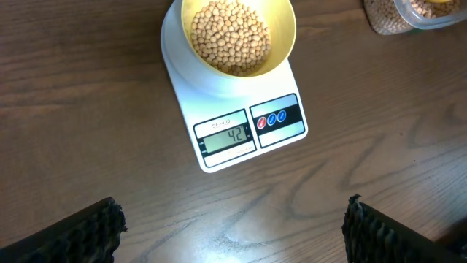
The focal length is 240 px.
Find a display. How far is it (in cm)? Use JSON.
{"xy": [229, 137], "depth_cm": 29.0}
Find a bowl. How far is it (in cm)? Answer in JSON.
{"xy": [274, 13], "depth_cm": 26.8}
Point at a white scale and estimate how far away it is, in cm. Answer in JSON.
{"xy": [244, 114], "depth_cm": 29.4}
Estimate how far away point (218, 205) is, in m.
0.300
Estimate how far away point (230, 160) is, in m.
0.292
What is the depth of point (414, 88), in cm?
38.6
